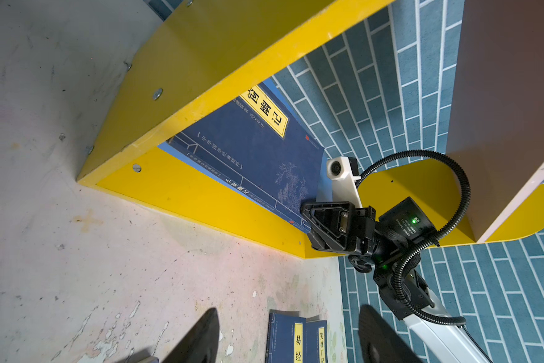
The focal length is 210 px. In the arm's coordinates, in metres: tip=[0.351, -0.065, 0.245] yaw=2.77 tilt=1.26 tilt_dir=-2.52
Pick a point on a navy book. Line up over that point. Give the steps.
Navy book: pixel (250, 145)
Where the gripper would land: (78, 313)
Error right in the image ≈ 0.040 m
Error up in the image ≈ 0.145 m
Image right, in the arm's axes = (cos(yaw), sin(yaw)) = (cos(2.77), sin(2.77)) = (-0.932, 0.363)
Image up, in the arm's axes = (-sin(yaw), cos(yaw)) = (-0.363, -0.932)
Move = error right × image right + error up × image up = 0.040 × (-0.932, 0.363) + 0.145 × (-0.363, -0.932) = (-0.090, -0.121) m
Target = tip + move = (0.351, -0.065) + (-0.090, -0.121) = (0.261, -0.186) m
Distance to move = √((-0.090)² + (-0.121)²) = 0.151 m
Lined up to begin with (within 0.02 m)? 0.151 ≥ 0.02, so no
